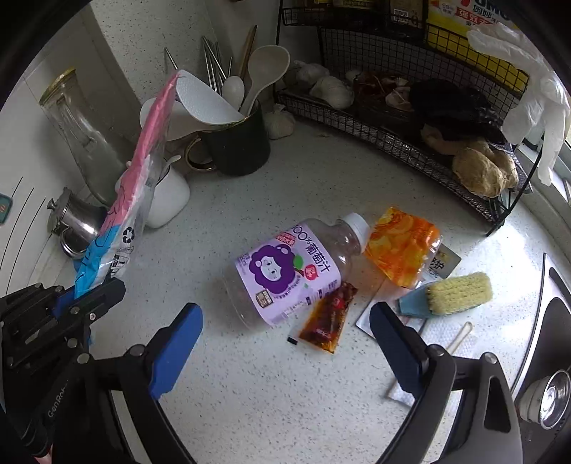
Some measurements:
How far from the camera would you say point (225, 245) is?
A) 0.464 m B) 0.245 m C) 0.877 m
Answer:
B
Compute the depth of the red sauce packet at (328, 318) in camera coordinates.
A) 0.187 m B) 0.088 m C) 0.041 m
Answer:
A
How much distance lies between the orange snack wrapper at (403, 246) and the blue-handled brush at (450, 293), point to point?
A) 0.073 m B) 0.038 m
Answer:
A
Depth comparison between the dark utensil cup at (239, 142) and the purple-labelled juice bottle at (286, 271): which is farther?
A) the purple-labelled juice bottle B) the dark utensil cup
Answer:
B
